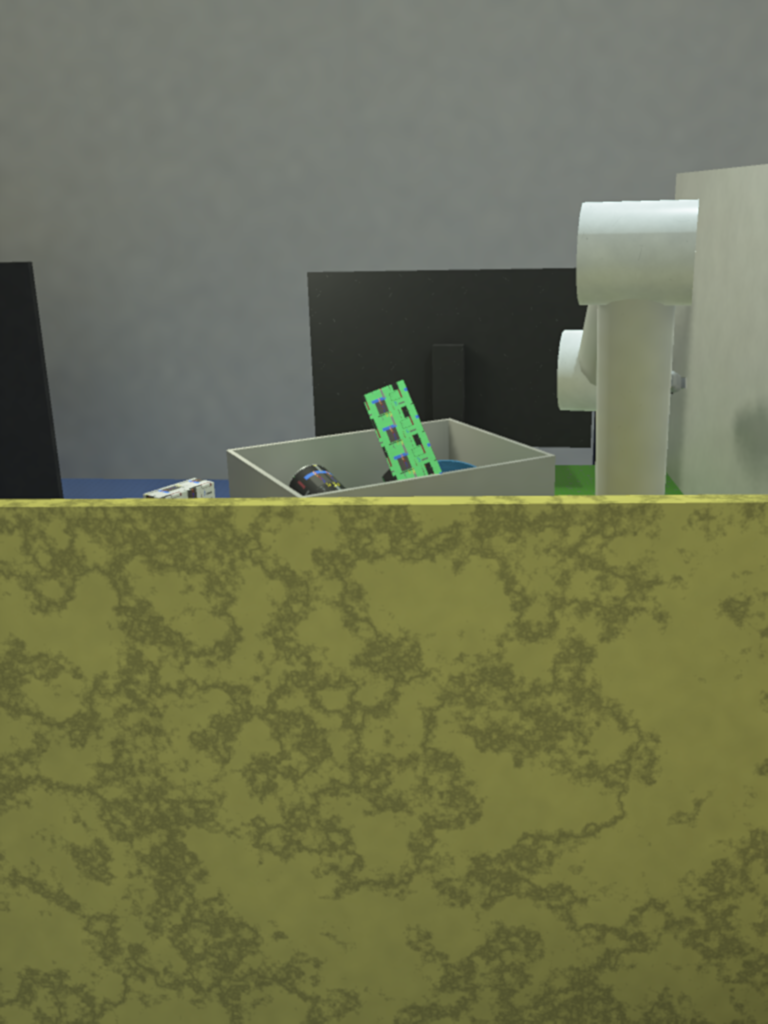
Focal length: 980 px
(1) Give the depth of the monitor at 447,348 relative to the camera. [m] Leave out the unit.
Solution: 1.73
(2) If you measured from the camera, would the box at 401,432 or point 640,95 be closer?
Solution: box at 401,432
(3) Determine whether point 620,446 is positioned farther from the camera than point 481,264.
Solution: No
